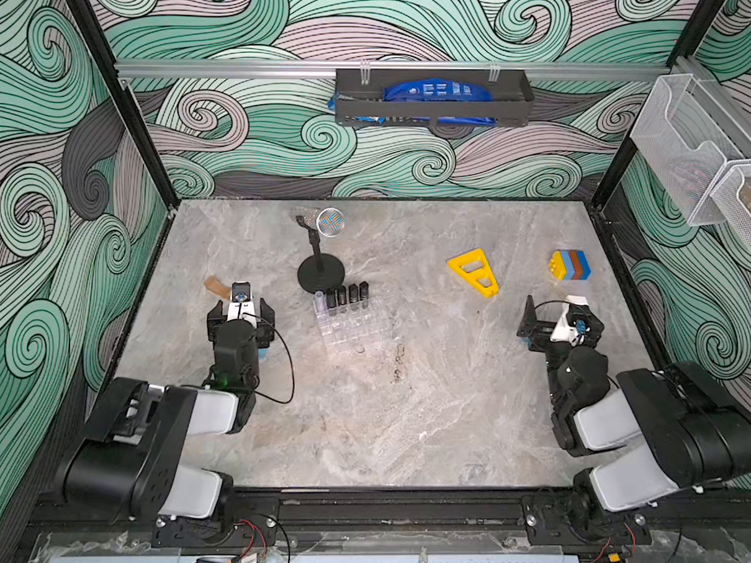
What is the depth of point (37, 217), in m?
0.772
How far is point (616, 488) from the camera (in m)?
0.609
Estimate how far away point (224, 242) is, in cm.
113.3
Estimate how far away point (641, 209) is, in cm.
110.9
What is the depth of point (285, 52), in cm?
96.0
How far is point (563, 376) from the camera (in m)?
0.704
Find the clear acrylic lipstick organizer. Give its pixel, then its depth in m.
(342, 327), 0.956 m
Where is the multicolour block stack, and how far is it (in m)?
(563, 265), 1.071 m
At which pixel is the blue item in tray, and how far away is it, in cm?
(434, 89), 94.5 cm
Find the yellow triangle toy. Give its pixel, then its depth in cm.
(475, 276), 105.7 cm
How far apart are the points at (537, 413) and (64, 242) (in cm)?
95.0
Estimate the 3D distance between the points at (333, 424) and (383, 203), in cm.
59.5
